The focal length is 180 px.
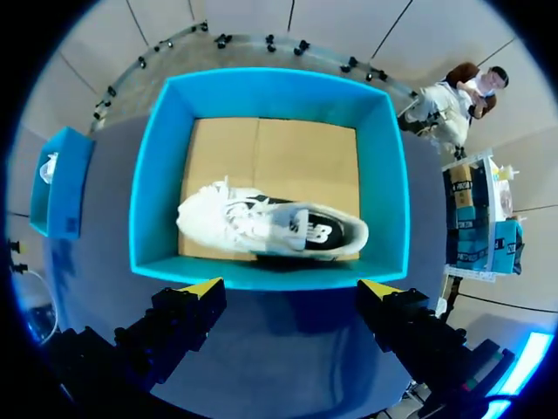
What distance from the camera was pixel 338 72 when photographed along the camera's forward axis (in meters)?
1.295

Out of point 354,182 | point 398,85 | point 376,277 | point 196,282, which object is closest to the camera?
point 196,282

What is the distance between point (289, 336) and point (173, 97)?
0.495 metres

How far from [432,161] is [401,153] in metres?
0.315

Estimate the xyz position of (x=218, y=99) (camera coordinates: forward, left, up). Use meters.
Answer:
(0.268, 0.133, 0.209)

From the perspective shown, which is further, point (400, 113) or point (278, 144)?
point (400, 113)

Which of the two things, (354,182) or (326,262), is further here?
(354,182)

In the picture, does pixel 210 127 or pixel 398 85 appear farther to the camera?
pixel 398 85

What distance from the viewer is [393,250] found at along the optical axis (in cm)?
24.0

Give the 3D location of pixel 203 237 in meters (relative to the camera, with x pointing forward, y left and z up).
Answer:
(0.246, 0.129, -0.034)

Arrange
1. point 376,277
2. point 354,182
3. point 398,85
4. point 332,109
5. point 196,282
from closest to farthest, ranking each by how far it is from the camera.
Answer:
point 196,282, point 376,277, point 332,109, point 354,182, point 398,85

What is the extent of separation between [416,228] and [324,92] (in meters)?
0.364

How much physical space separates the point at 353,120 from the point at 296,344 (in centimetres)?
48.3

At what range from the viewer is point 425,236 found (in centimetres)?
37.6

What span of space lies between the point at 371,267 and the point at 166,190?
35.8 cm

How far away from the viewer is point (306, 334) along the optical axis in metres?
0.320

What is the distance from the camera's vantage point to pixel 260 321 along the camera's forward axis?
311mm

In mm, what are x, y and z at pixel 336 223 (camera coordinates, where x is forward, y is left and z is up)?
(289, -72, -13)

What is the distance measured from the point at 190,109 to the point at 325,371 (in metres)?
0.651

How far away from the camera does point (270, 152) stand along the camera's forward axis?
33.7 cm

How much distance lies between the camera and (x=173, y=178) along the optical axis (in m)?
0.271

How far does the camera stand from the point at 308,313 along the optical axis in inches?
12.80

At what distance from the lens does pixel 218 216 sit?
23.4 cm
